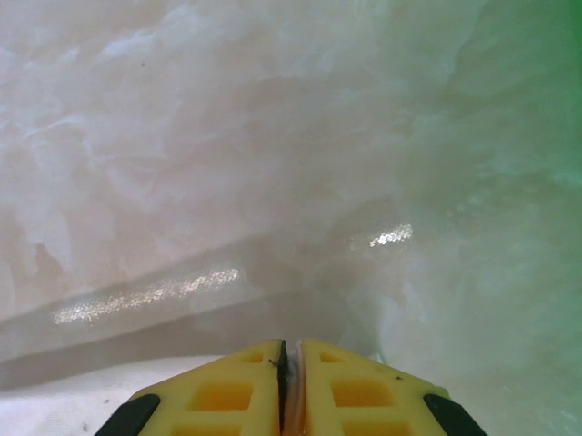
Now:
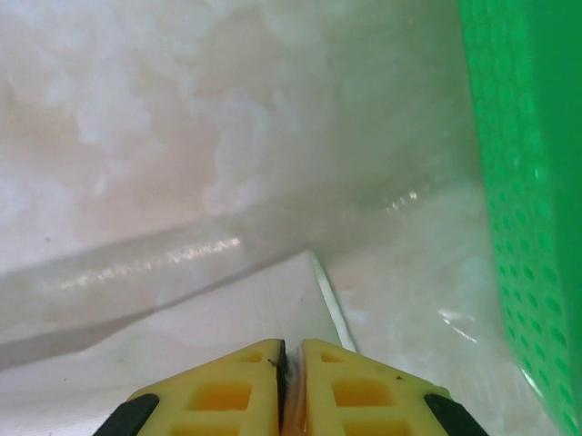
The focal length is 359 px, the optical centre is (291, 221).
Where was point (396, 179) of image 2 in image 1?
[533, 374]
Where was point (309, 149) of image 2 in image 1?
[440, 342]
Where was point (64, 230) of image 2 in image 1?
hidden
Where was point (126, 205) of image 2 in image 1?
hidden
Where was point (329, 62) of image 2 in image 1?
[464, 255]
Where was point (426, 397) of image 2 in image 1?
on the gripper
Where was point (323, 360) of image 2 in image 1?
on the gripper
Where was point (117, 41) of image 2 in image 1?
[238, 230]
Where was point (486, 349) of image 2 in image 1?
out of view
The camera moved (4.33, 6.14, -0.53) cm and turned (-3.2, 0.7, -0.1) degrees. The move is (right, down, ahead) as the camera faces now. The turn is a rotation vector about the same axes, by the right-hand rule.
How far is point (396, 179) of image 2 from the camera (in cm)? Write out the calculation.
Match in image 1: (533, 374)
Lens distortion: small
Corrected for the turn = (533, 374) rotated by (3.2, -0.7, 0.1) degrees = (521, 350)
Shift in y = 350 - 179 = 171 px
Pixels from centre = 350 - 221 = 129 px
Depth = (focal length · move down - pixels from centre · move ahead) / shift = (359 · 6.14 - 129 · (-0.53)) / 171 = (2204.26 - (-68.37)) / 171 = 2272.63 / 171 = 13.3 cm
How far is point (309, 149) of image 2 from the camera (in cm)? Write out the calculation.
Match in image 1: (440, 342)
Lens distortion: small
Corrected for the turn = (440, 342) rotated by (3.2, -0.7, 0.1) degrees = (432, 320)
Shift in y = 320 - 149 = 171 px
Pixels from centre = 320 - 221 = 99 px
Depth = (focal length · move down - pixels from centre · move ahead) / shift = (359 · 6.14 - 99 · (-0.53)) / 171 = (2204.26 - (-52.47)) / 171 = 2256.73 / 171 = 13.2 cm
